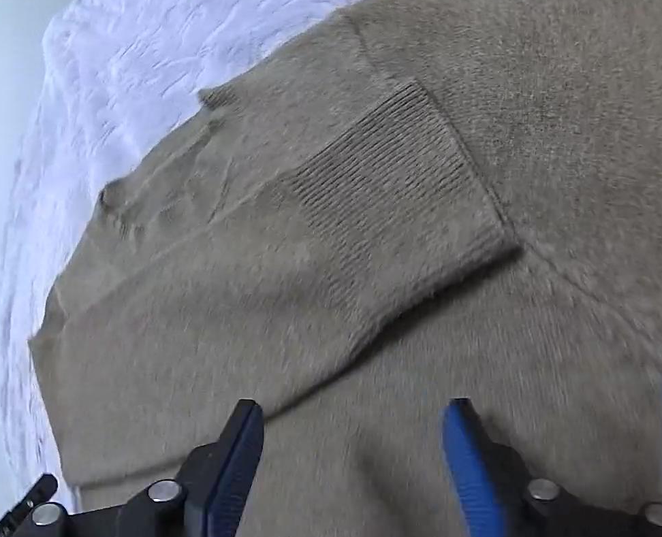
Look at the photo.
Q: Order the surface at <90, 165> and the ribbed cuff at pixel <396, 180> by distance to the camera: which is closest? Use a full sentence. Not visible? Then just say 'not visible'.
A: Between the surface at <90, 165> and the ribbed cuff at pixel <396, 180>, the lens is nearest to the ribbed cuff at pixel <396, 180>.
